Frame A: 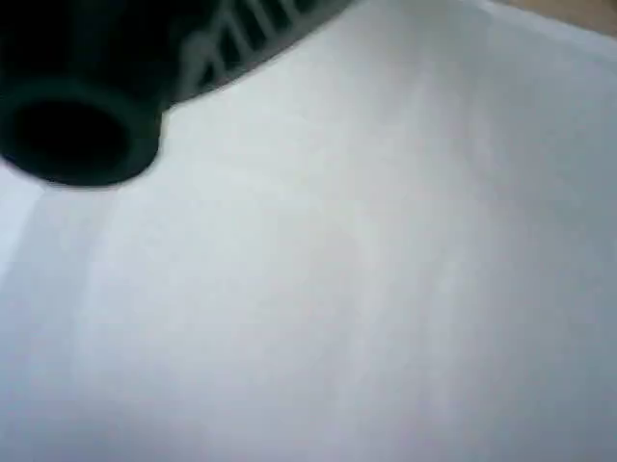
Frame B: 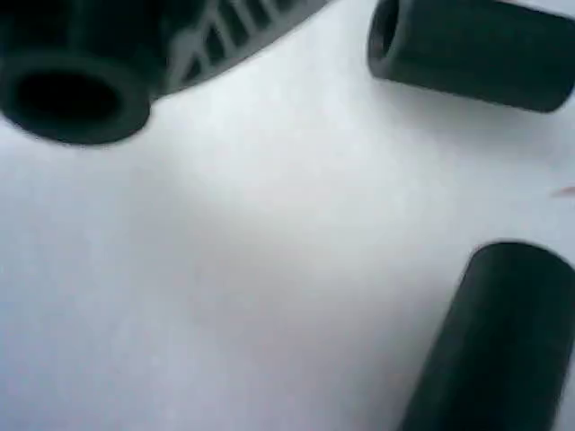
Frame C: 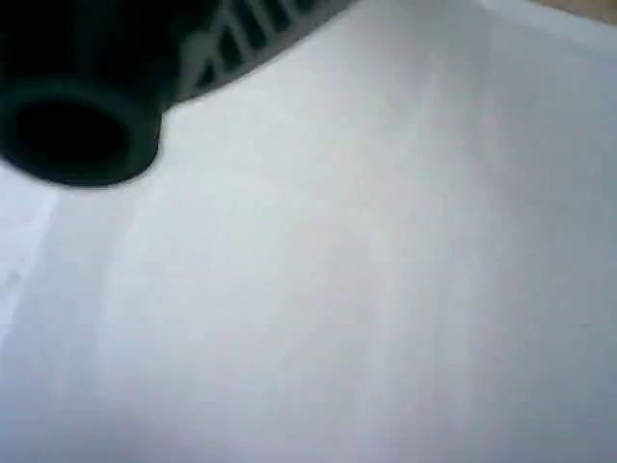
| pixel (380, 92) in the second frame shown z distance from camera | 13.8 cm |
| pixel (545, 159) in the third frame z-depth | 19.2 cm |
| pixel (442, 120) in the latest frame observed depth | 18.7 cm |
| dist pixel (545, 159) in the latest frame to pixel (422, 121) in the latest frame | 5.7 cm |
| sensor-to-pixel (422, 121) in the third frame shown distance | 18.7 cm |
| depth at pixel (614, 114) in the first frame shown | 18.3 cm |
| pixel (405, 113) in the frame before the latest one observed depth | 14.1 cm |
